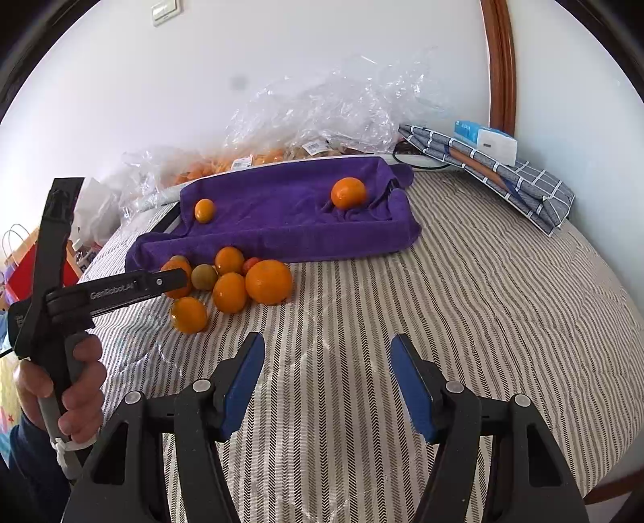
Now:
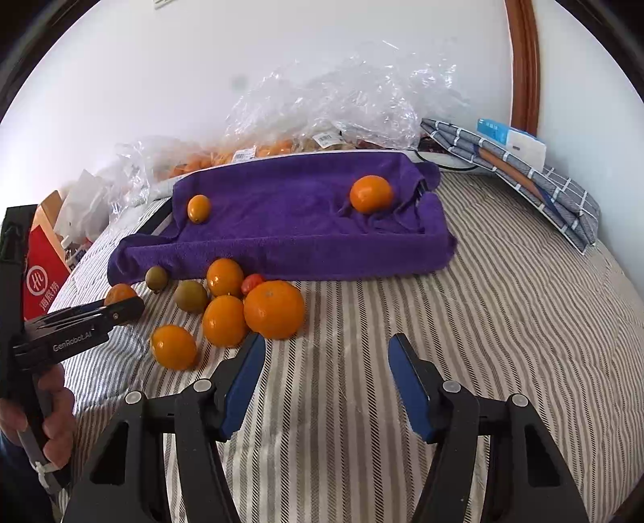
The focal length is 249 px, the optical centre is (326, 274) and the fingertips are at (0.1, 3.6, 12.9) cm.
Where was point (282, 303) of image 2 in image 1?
[275, 274]
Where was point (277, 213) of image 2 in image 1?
[272, 212]
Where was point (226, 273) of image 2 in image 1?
[231, 258]
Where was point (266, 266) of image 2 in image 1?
[263, 252]
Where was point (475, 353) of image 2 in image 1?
[431, 314]
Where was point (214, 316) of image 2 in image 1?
[221, 289]
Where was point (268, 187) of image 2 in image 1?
[264, 191]
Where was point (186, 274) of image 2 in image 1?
[197, 261]
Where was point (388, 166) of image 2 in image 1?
[367, 169]
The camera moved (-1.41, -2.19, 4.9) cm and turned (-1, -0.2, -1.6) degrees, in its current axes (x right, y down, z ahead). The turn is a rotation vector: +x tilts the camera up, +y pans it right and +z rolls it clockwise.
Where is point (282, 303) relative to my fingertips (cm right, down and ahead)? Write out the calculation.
In image 1: (275, 274)
Lens distortion: small
With the camera's turn undone = (275, 274) rotated by (1, 0.2, 1.6) degrees = (276, 268)
Shift in y = 268 - 303 = -35 px
Pixels from centre = 268 - 274 = -6 px
Depth = (focal length × move down - pixels from centre × move ahead) / shift = (249 × (-2.19) - (-6) × 4.9) / (-35) = (-545.31 - (-29.4)) / (-35) = -515.91 / (-35) = 14.7 cm
Right of the camera = (x - centre x) × depth / focal length = (282 - 326) × 14.7 / 249 = -2.6 cm
Down from the camera = (y - centre y) × depth / focal length = (303 - 274) × 14.7 / 249 = 1.7 cm
From the fingertips = (right, down, depth) - fingertips = (-2.6, 1.7, 14.7) - (0.1, 3.6, 12.9) = (-2.7, -1.9, 1.8) cm
Would closing now pinch that exact spot? no
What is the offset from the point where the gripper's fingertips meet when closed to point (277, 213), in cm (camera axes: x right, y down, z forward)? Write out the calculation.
In image 1: (272, 212)
Lens distortion: small
With the camera's turn undone = (272, 212) rotated by (1, 0.2, 1.6) degrees = (274, 206)
Shift in y = 206 - 213 = -7 px, too small to triangulate
Estimated depth ≈ 27.0 cm
Right of the camera ≈ -5.5 cm
Down from the camera ≈ -6.9 cm
From the fingertips = (right, down, depth) - fingertips = (-5.5, -6.9, 27.0) - (0.1, 3.6, 12.9) = (-5.6, -10.5, 14.1) cm
Would closing now pinch that exact spot? no
